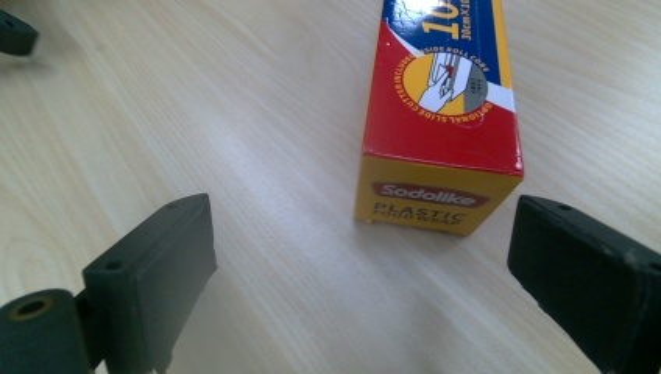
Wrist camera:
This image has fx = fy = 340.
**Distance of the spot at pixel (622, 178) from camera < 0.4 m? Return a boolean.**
True

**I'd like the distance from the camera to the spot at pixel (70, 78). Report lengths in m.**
Approximately 0.197 m

